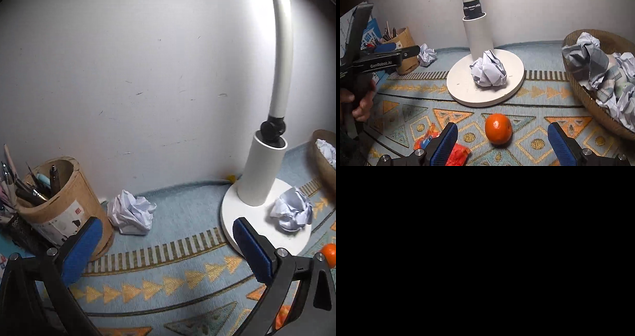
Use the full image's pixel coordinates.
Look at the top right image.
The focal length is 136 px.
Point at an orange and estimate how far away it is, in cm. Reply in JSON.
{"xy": [498, 129], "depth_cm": 15.9}
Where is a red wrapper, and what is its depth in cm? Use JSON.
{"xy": [454, 161], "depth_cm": 15.1}
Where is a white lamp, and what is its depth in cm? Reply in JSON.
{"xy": [485, 96], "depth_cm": 22.0}
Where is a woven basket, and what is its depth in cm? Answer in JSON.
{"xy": [599, 115], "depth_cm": 12.6}
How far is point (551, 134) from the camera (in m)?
0.102
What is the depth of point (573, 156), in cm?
6.6
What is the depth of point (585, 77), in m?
0.160
